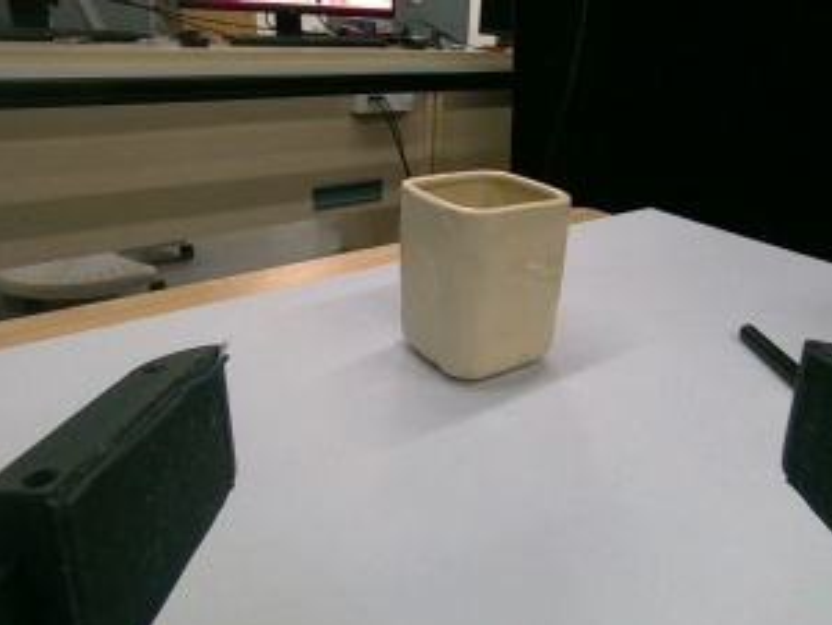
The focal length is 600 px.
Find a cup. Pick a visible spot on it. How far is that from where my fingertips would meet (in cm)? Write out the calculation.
Where the fingertips would meet: pixel (497, 371), depth ≈ 11.4 cm
Cup: pixel (482, 217), depth ≈ 30.9 cm
Forward = object depth - fingertip depth = 30.9 - 11.4 = 19.5 cm
Right of the fingertips ≈ 0.9 cm
Down from the fingertips ≈ -6.6 cm
Distance = sqrt(forward^2 + right^2 + down^2) = sqrt(19.5^2 + 0.9^2 + (-6.6)^2) = 20.6 cm
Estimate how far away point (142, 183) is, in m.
1.325
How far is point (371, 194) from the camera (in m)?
1.674
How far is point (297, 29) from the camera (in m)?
1.736
